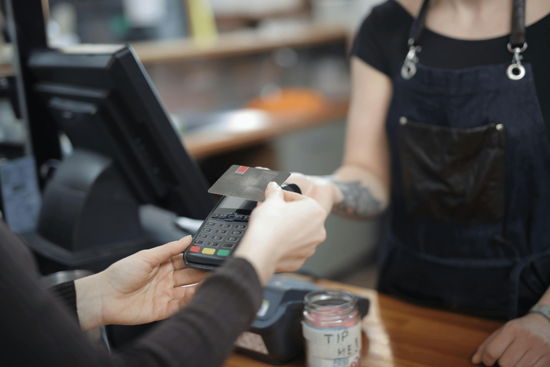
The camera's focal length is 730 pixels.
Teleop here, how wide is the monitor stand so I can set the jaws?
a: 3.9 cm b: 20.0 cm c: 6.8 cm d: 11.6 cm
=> b
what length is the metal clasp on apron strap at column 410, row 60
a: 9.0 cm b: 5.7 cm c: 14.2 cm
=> b
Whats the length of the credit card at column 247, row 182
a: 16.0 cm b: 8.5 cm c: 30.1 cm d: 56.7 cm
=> b
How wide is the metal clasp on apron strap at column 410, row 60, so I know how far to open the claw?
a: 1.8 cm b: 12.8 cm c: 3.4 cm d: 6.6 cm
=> a
